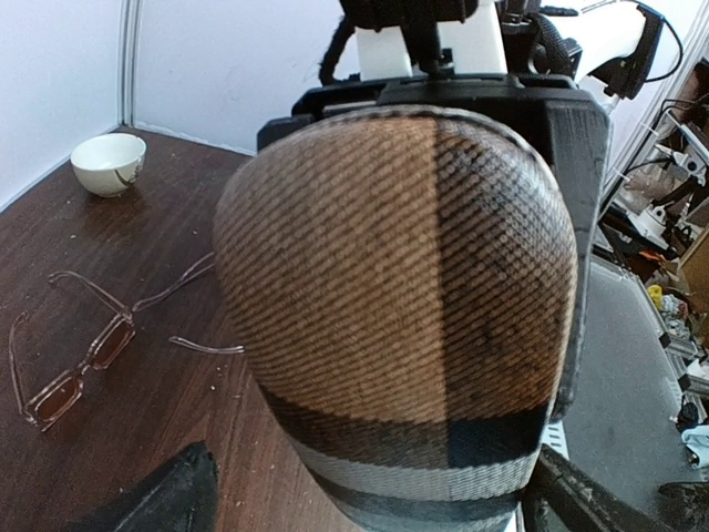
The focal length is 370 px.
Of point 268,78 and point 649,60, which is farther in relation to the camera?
point 268,78

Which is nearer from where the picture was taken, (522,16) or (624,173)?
(522,16)

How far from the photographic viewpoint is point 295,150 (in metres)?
0.048

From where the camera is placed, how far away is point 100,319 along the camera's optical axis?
0.324m

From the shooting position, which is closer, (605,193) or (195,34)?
(195,34)

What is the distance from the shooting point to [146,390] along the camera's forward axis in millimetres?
294

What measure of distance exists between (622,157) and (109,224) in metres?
0.887

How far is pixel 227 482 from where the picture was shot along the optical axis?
262mm

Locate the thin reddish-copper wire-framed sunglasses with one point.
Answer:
(108, 345)

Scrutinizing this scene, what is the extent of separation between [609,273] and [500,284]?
907mm

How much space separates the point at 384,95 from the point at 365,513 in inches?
4.83

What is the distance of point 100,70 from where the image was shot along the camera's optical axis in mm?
512

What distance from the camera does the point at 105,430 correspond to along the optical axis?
0.251 metres

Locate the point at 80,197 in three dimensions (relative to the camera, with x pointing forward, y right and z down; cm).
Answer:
(43.6, -42.2, -11.8)

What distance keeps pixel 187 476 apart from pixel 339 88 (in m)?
0.128

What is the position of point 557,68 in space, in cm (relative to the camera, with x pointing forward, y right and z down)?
(17.0, 11.0, -11.9)

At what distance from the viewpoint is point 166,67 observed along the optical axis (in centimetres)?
59.6

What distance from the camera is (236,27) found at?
1.788 ft
